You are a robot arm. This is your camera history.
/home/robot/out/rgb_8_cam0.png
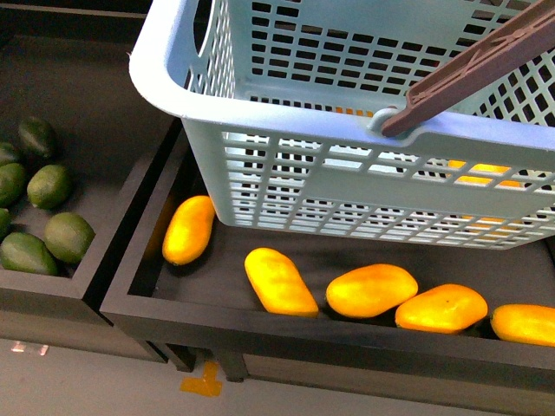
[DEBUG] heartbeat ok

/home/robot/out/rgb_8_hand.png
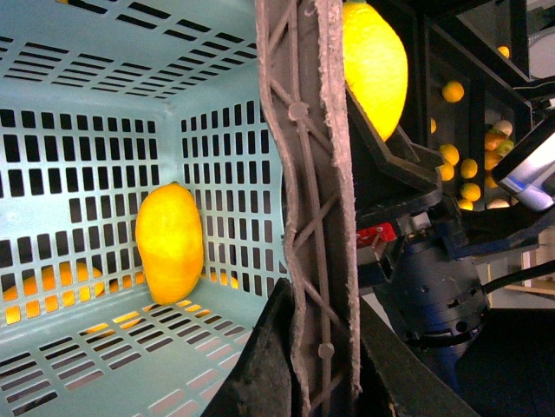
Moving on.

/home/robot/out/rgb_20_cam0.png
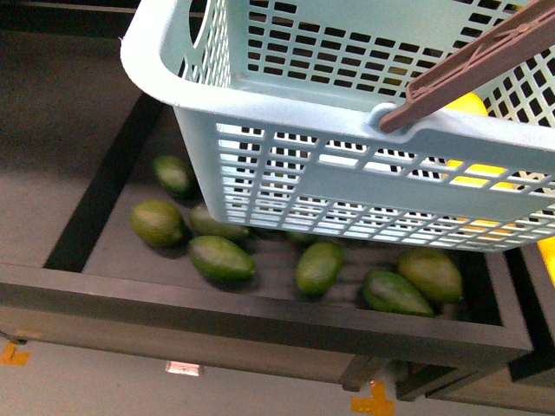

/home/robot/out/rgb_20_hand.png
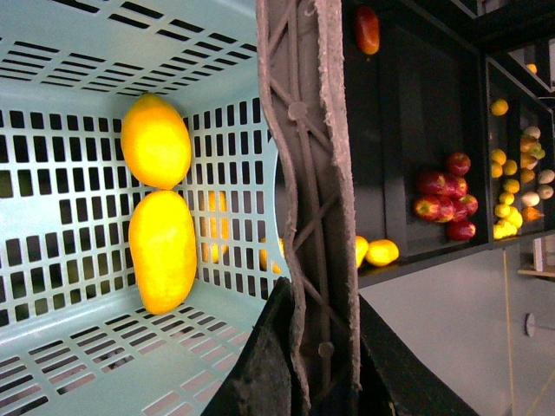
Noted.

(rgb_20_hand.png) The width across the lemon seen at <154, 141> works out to 0.058 m.
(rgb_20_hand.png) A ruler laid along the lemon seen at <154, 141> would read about 0.081 m.
